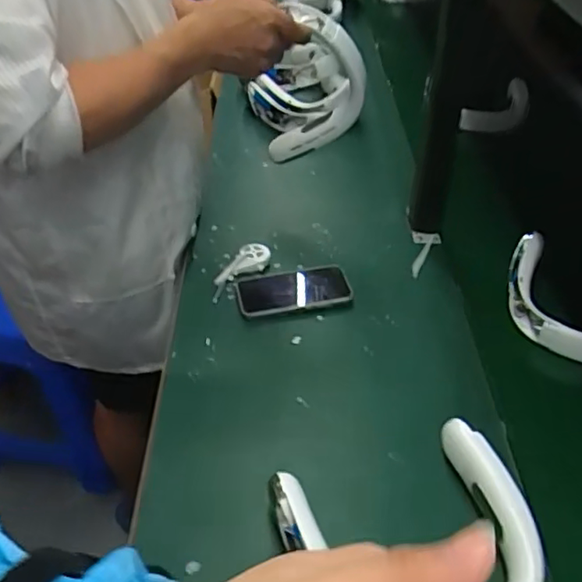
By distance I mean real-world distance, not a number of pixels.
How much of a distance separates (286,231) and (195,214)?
5.64 inches

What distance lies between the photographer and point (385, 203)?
0.968 m

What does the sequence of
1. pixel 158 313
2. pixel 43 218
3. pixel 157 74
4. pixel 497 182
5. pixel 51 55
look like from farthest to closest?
pixel 497 182
pixel 158 313
pixel 43 218
pixel 157 74
pixel 51 55

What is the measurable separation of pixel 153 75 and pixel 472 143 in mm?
646

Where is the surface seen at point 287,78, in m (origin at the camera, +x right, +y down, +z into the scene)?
(-0.008, -0.456, 1.275)

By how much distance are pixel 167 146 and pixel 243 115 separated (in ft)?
2.044

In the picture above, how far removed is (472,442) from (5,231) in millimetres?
636

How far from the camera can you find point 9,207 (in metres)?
0.754

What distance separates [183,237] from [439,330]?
0.399 metres

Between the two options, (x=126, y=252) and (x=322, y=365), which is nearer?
(x=322, y=365)

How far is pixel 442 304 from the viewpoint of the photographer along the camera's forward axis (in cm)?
81.8

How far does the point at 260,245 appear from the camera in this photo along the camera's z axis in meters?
0.874

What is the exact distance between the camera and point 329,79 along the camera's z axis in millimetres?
1255

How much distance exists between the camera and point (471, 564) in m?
0.159

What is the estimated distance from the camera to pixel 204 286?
853mm

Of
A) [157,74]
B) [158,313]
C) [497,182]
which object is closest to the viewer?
[157,74]

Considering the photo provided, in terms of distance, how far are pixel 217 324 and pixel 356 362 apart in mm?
194

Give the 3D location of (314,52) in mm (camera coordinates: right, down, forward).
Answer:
(49, -505, 1259)

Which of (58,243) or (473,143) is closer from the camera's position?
(58,243)

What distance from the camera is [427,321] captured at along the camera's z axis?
791mm

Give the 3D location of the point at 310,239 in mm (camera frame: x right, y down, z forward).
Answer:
(30, -79, 923)

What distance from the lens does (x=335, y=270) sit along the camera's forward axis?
835mm
